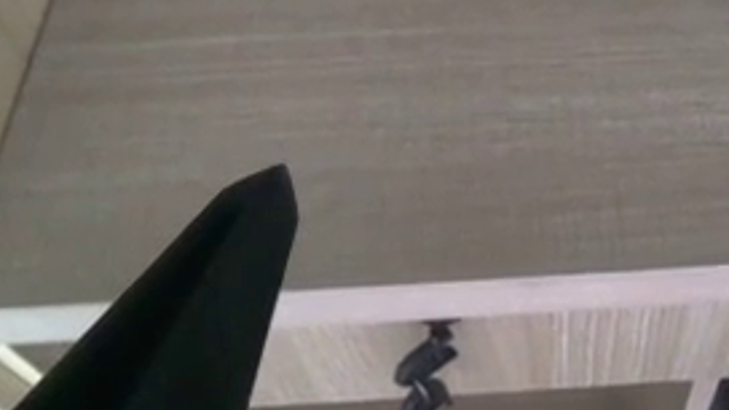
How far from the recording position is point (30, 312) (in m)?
0.329

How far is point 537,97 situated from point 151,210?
0.485 ft

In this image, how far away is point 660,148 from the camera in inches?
12.56

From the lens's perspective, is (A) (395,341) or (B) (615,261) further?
(A) (395,341)

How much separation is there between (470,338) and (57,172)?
0.168 m

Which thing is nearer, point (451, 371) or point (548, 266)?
point (548, 266)

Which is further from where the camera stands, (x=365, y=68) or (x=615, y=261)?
(x=365, y=68)

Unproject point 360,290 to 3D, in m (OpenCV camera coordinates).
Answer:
(-0.001, 0.030, 0.308)

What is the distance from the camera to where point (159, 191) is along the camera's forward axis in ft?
1.132

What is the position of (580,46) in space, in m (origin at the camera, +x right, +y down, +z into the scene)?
(0.086, -0.064, 0.353)

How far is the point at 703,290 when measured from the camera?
0.972ft

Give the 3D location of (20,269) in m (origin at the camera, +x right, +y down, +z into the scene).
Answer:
(-0.117, 0.023, 0.337)

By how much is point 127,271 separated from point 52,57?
4.52 inches

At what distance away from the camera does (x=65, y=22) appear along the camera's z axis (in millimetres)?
405

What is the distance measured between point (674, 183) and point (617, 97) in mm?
45

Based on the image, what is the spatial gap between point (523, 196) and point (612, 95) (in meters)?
0.059

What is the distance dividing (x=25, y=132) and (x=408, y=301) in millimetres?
166

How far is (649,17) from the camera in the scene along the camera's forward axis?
0.356m

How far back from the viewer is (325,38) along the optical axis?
0.377m

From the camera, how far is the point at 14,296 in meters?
0.331

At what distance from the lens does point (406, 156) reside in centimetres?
33.5
